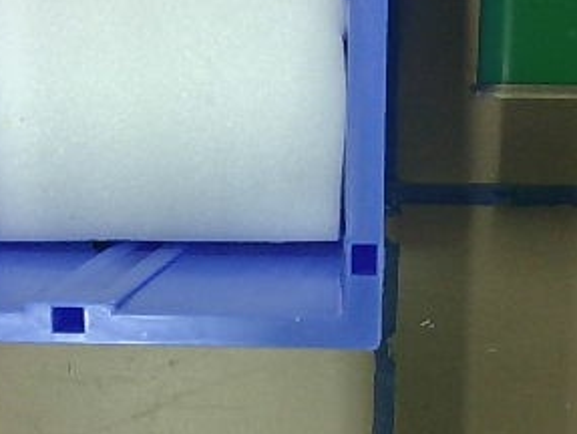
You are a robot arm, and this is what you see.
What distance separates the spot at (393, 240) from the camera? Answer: 431 millimeters
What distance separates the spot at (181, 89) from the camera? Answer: 396 millimeters
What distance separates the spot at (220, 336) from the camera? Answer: 299 millimeters
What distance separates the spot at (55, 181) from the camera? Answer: 403 millimeters
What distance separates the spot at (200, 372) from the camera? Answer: 445 millimeters
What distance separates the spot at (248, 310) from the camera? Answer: 307 millimeters
